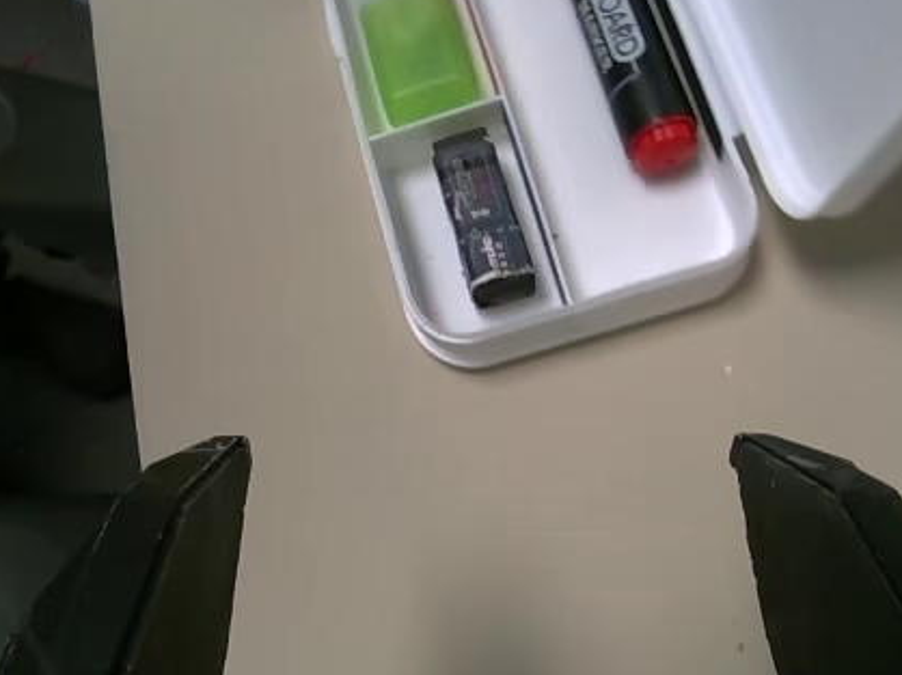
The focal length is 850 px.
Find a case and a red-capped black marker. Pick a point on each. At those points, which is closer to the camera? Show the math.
Case: pixel (838, 20), depth: about 17.1 cm
Red-capped black marker: pixel (650, 106), depth: about 20.5 cm
Compare the depths: 17.1 < 20.5
Closer: case
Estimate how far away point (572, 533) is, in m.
0.195
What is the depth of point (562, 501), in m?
0.198
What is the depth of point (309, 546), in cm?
20.5
